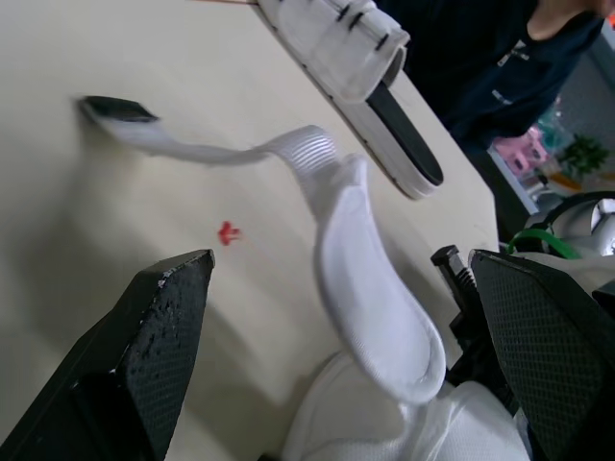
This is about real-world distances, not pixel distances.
<question>distance the spot at pixel column 497, row 283 and the spot at pixel column 359, row 118
Answer in a sentence.</question>
<answer>The vector from the spot at pixel column 497, row 283 to the spot at pixel column 359, row 118 has a length of 0.27 m.</answer>
<question>Pick the farther one: the spot at pixel column 507, row 336 or the spot at pixel column 566, row 224. Answer in a sentence.</question>
<answer>Looking at the spot at pixel column 507, row 336 and the spot at pixel column 566, row 224, the one further back is the spot at pixel column 566, row 224.</answer>
<question>Which is further into the scene, the spot at pixel column 77, row 165 or the spot at pixel column 497, row 283? Answer in a sentence.</question>
<answer>When the spot at pixel column 77, row 165 and the spot at pixel column 497, row 283 are compared by camera distance, the farther is the spot at pixel column 77, row 165.</answer>
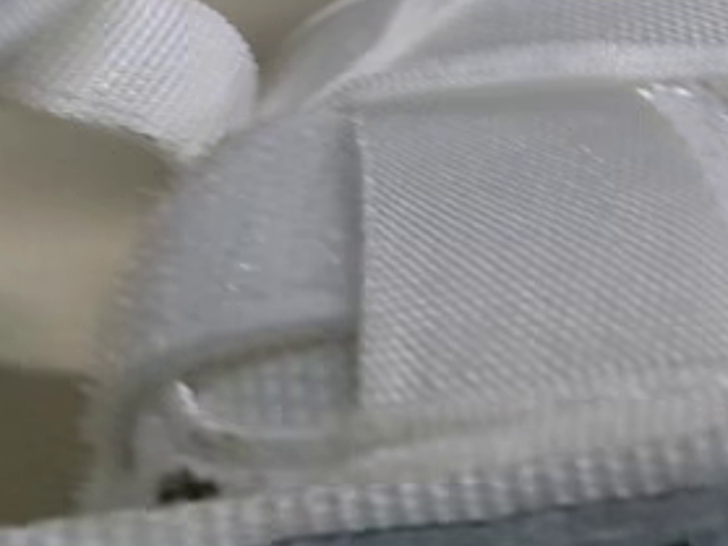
<question>distance the spot at pixel column 374, row 526 and the spot at pixel column 113, row 466
Answer in a sentence.</question>
<answer>The vector from the spot at pixel column 374, row 526 to the spot at pixel column 113, row 466 has a length of 0.03 m.</answer>
<question>Pick the farther one: the spot at pixel column 611, row 440 or the spot at pixel column 113, row 466. Answer in a sentence.</question>
<answer>Looking at the spot at pixel column 611, row 440 and the spot at pixel column 113, row 466, the one further back is the spot at pixel column 113, row 466.</answer>
